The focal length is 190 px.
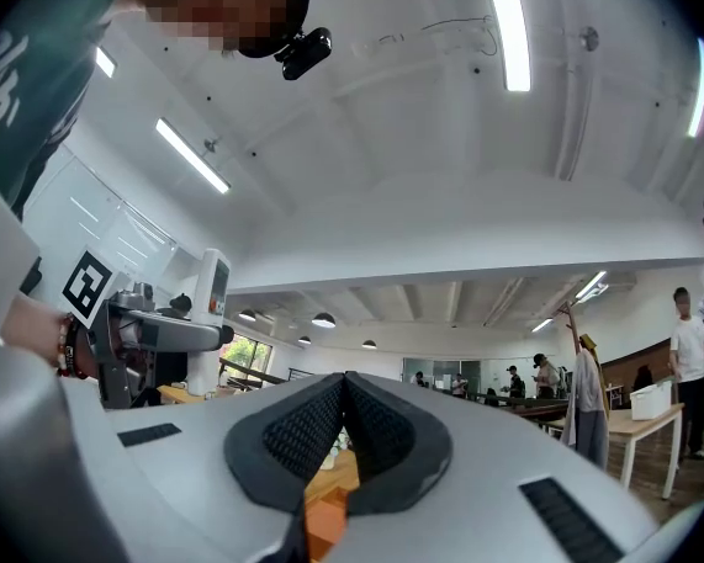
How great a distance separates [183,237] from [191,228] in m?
0.238

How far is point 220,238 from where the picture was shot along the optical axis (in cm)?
297.1

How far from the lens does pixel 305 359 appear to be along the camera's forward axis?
660.0cm

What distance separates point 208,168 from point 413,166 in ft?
8.324

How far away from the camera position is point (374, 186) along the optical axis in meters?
2.577

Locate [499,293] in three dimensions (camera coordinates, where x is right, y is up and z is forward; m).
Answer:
(3.607, -0.301, 3.883)

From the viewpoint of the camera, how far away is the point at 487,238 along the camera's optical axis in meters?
1.559

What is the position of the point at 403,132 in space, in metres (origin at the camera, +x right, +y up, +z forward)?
(0.632, 1.782, 1.842)

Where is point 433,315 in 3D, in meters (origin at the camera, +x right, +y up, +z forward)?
(2.545, -1.078, 5.536)

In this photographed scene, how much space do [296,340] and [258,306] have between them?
6.044 ft

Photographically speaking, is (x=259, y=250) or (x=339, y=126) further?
(x=259, y=250)

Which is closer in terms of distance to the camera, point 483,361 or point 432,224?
point 432,224

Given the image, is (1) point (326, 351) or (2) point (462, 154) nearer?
(2) point (462, 154)

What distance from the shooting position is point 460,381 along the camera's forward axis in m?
4.914

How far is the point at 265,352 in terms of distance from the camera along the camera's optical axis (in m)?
6.158

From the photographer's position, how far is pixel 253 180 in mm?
2472

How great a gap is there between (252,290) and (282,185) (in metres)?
1.774

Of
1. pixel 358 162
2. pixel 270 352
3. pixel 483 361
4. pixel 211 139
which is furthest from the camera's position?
pixel 270 352

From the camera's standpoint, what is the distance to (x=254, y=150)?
222.3 centimetres

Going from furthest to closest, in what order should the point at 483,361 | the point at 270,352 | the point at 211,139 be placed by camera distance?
the point at 270,352
the point at 483,361
the point at 211,139

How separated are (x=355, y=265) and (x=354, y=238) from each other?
410 mm

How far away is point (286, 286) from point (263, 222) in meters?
1.751

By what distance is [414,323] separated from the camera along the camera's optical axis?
6.166m
